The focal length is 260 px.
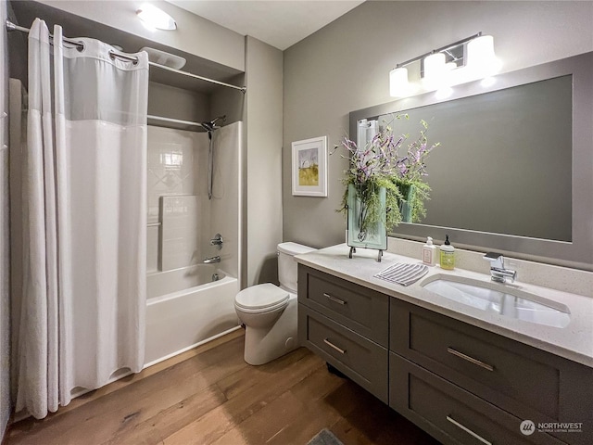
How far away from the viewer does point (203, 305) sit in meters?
2.13

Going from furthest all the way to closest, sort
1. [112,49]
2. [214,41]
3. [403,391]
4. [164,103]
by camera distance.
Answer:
[164,103], [214,41], [112,49], [403,391]

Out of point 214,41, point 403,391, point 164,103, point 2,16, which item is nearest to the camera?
point 403,391

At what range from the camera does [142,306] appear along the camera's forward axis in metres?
1.69

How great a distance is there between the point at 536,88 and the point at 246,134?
6.18 ft

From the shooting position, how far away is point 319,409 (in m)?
1.50

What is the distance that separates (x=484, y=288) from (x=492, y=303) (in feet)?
0.22

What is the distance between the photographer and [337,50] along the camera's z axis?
6.49 feet

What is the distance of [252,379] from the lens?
173cm

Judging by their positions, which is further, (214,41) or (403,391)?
(214,41)

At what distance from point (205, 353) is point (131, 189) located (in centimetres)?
132

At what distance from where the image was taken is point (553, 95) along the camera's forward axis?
1.12 metres

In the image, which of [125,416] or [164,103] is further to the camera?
[164,103]

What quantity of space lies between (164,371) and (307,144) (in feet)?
6.67

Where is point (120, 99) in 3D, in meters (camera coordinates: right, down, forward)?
(-1.10, -0.77, 1.63)

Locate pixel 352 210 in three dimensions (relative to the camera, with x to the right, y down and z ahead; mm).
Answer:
(326, -67, 1516)

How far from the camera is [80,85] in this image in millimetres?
1470

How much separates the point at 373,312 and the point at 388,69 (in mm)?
1498

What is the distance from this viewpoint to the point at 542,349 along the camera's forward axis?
2.39ft

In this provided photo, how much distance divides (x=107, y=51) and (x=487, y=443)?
2.54 m

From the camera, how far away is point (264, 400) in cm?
156

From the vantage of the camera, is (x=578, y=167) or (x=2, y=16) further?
(x=2, y=16)

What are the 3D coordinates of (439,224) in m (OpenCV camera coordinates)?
(0.82, 0.01, 1.48)
